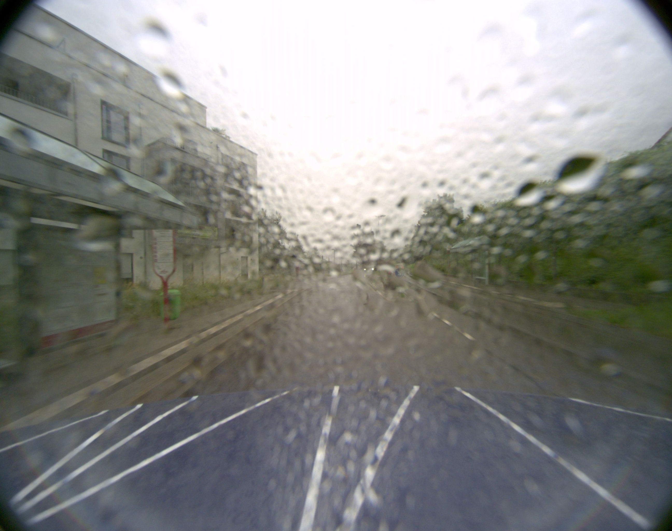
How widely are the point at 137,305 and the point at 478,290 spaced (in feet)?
50.6

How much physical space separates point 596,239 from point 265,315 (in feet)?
48.1

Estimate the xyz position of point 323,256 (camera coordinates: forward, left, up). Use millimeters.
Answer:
(67302, 3923, 3271)

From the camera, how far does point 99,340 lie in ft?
13.6

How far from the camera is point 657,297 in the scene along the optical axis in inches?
271

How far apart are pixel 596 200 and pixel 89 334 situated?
57.7 ft

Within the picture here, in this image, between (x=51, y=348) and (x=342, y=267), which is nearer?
(x=51, y=348)

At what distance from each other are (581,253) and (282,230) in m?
33.6

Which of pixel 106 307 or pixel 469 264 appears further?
pixel 469 264

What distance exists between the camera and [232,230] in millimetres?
25875

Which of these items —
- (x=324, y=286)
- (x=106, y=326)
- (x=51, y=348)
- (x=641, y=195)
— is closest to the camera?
(x=51, y=348)

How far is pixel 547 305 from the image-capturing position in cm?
831

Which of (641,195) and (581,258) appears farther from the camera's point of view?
(581,258)

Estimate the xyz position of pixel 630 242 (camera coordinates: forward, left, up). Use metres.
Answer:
(9.30, -11.54, 1.02)

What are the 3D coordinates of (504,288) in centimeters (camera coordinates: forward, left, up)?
(1349, -956, -116)

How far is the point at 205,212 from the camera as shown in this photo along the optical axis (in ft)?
64.1

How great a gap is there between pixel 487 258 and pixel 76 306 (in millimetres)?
16952

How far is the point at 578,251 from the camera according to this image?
1142 cm

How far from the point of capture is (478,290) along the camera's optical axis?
42.2 feet

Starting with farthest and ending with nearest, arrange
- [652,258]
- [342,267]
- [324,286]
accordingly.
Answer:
[342,267] → [324,286] → [652,258]

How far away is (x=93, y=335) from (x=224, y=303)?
718cm

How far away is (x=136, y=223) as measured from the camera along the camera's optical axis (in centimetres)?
324

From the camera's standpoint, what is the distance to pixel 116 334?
449 centimetres
